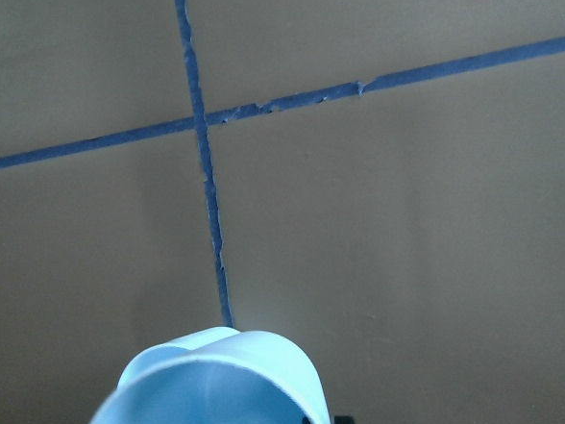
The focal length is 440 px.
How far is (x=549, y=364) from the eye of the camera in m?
0.296

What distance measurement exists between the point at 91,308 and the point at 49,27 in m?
0.241

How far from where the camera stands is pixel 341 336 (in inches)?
12.85

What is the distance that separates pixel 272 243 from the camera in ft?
1.107

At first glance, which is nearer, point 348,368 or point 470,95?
point 470,95

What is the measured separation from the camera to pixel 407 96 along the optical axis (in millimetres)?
313

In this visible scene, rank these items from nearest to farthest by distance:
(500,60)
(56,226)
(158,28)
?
(500,60) → (158,28) → (56,226)

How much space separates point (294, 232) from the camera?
0.333m

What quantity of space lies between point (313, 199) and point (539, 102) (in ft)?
0.547

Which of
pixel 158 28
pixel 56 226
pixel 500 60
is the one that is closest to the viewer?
pixel 500 60

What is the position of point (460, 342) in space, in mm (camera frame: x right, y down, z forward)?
(124, 91, 308)

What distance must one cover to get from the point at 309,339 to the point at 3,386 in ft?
0.912

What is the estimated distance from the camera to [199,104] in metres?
0.349

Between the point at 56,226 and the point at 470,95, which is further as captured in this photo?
the point at 56,226

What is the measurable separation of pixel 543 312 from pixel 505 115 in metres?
0.135

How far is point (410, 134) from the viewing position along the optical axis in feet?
1.027

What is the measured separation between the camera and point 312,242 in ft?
1.084

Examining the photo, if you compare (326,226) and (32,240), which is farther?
(32,240)

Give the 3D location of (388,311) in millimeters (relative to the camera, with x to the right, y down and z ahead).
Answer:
(76, 71, 319)

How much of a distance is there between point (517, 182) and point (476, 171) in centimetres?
2.7

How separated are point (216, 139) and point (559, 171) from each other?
0.800 ft

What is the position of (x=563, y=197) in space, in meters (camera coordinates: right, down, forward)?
(0.187, -0.010, 0.292)

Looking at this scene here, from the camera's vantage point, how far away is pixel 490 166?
0.301 meters
